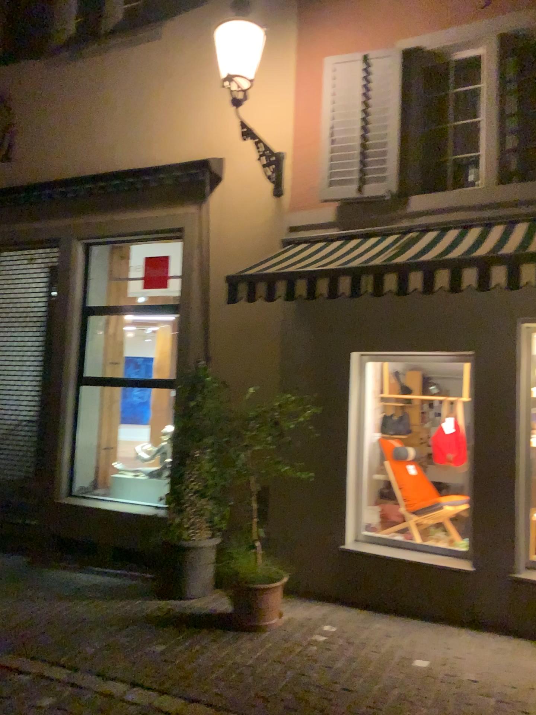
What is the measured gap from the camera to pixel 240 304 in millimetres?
4684

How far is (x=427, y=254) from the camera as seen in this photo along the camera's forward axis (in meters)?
4.19

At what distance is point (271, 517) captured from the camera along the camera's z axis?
16.4ft

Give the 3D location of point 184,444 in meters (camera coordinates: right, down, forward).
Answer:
(-0.67, 0.76, 4.78)

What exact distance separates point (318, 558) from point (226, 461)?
126 cm

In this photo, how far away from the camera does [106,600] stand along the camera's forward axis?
4949 mm

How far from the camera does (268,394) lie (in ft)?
15.5

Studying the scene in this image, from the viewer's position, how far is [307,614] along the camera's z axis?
4.78 metres

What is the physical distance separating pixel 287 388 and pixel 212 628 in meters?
1.90

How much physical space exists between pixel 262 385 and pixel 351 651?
2009 mm

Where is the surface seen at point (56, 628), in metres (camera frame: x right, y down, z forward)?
(-1.59, 2.10, 4.47)

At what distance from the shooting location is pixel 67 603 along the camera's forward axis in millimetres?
4906

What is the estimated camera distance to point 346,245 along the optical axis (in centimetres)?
471

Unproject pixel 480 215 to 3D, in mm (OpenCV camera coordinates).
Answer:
(1756, -1108, 4887)

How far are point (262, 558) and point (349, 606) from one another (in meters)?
0.84

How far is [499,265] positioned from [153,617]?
364cm

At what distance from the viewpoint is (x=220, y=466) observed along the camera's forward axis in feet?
14.8

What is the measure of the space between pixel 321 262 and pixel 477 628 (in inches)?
121
